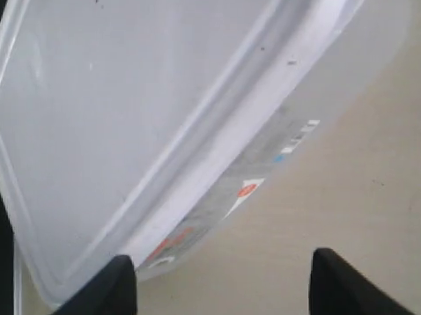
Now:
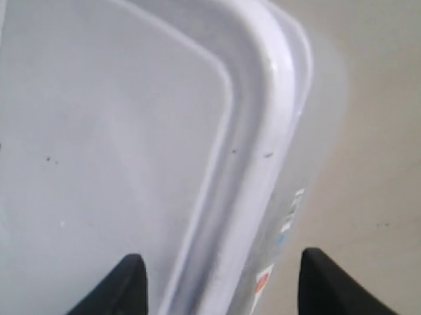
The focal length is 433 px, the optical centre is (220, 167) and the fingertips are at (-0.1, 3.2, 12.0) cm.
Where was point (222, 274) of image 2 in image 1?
[209, 157]
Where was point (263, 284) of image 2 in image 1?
[248, 193]
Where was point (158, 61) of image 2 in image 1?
out of view
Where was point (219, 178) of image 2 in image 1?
[239, 71]
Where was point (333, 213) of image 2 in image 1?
[336, 156]
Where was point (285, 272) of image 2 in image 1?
[272, 194]
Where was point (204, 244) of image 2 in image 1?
[204, 127]
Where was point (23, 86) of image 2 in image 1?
out of view
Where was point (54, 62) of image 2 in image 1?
out of view
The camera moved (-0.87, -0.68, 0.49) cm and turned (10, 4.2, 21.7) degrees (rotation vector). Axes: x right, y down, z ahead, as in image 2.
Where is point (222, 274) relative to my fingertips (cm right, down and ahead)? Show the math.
Same point in image 1: (209, 157)
Lens distortion: small
With the camera's turn undone = (209, 157) rotated by (-10, -4.2, -21.7) degrees = (189, 242)
Parallax in x = 189 − 222 = -33 px
Pixels from centre = 189 − 220 = -31 px
Depth = (focal length × move right − pixels from centre × move ahead) ÷ parallax = (433 × (-0.87) − (-31) × 0.49) ÷ (-33) = (-376.71 − (-15.19)) ÷ (-33) = -361.52 ÷ (-33) = 11.0 cm
Right of the camera = (x − centre x) × depth ÷ focal length = (222 − 220) × 11.0 ÷ 433 = 0.1 cm
Down from the camera = (y − centre y) × depth ÷ focal length = (274 − 167) × 11.0 ÷ 433 = 2.7 cm
From the fingertips = (right, down, depth) − fingertips = (0.1, 2.7, 11.0) − (-0.1, 3.2, 12.0) = (0.2, -0.5, -1.0) cm
Is that point where the fingertips would close? yes
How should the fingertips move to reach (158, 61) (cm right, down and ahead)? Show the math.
Same point in image 1: out of view, so can't triangulate
Depth by eye ≈ 11.5 cm
Right of the camera = (x − centre x) × depth ÷ focal length = (158 − 220) × 11.5 ÷ 433 = -1.6 cm
Down from the camera = (y − centre y) × depth ÷ focal length = (61 − 167) × 11.5 ÷ 433 = -2.8 cm
From the fingertips = (right, down, depth) − fingertips = (-1.6, -2.8, 11.5) − (-0.1, 3.2, 12.0) = (-1.5, -6.0, -0.5) cm
Is that point where the fingertips would close? no
